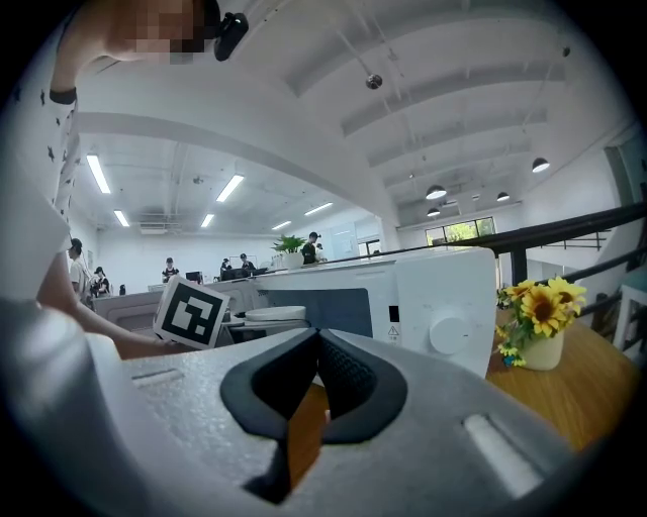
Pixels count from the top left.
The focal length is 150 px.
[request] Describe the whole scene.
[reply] A gripper with black jaws is in front of a white microwave on a wooden table, with a pot of yellow flowers to the right and a black-and-white square marker to the left. A person's arm reaches in from the left. Behind is a large white room with ceiling lights and several people in the background.
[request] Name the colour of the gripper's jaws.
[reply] Black
[request] How far apart, point to point, are the microwave at (445, 309) and point (408, 282)? Use centimeters. A rough figure will do.
[reply] 4
[request] Camera-to-point at (275, 315) range? Use centimeters. A rough figure will do.
[reply] 20
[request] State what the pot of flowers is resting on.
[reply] The pot of flowers is on a wooden table.
